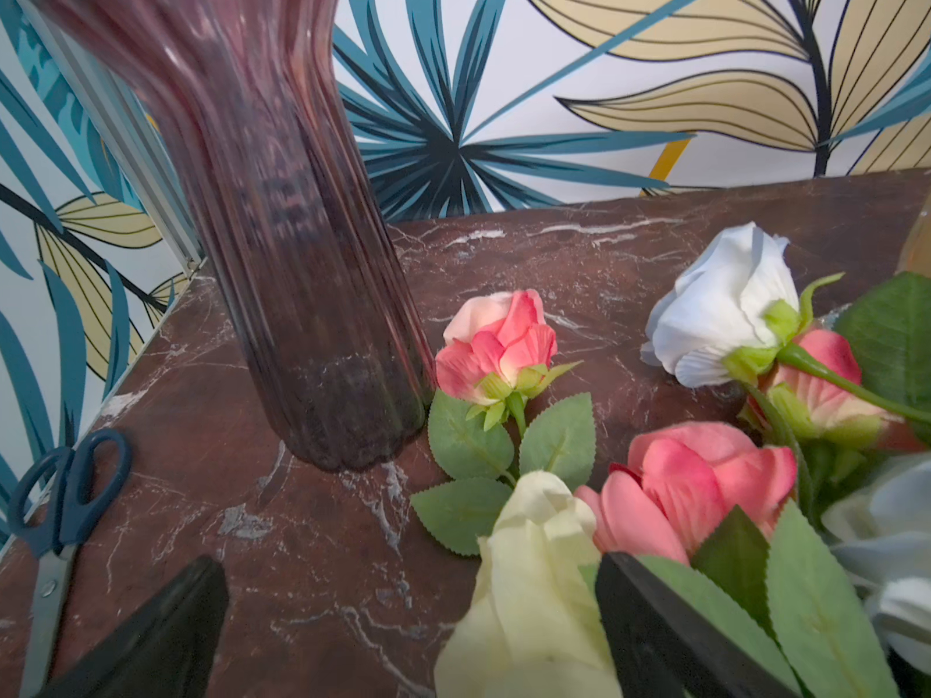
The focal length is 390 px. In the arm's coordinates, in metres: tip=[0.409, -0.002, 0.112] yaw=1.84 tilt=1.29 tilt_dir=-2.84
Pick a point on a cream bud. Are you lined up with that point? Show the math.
Cream bud: pixel (529, 579)
Where the gripper would land if lowered straight down: (436, 661)
Gap right in the image ≈ 0.033 m
Gap up in the image ≈ 0.006 m
Image right, in the arm's axes = (cos(yaw), sin(yaw)) = (cos(1.84), sin(1.84)) = (-0.266, 0.964)
Image up, in the arm's axes = (-sin(yaw), cos(yaw)) = (-0.964, -0.266)
Move = gap right * image right + gap up * image up = 0.033 * (-0.266, 0.964) + 0.006 * (-0.964, -0.266) = (-0.015, 0.030) m
New position = tip + move = (0.409, -0.002) + (-0.015, 0.030) = (0.394, 0.028) m
Distance to move = sqrt((-0.015)^2 + 0.030^2) = 0.034 m
Lined up (within 0.02 m)? 0.034 >= 0.02, so no
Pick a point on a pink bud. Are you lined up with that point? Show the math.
Pink bud: pixel (821, 386)
Where the gripper would land if lowered straight down: (436, 661)
Gap right in the image ≈ 0.179 m
Gap up in the image ≈ 0.080 m
Image right, in the arm's axes = (cos(yaw), sin(yaw)) = (cos(1.84), sin(1.84)) = (-0.266, 0.964)
Image up, in the arm's axes = (-sin(yaw), cos(yaw)) = (-0.964, -0.266)
Move = gap right * image right + gap up * image up = 0.179 * (-0.266, 0.964) + 0.080 * (-0.964, -0.266) = (-0.125, 0.151) m
New position = tip + move = (0.409, -0.002) + (-0.125, 0.151) = (0.284, 0.149) m
Distance to move = sqrt((-0.125)^2 + 0.151^2) = 0.196 m
Lined up (within 0.02 m)? 0.196 >= 0.02, so no
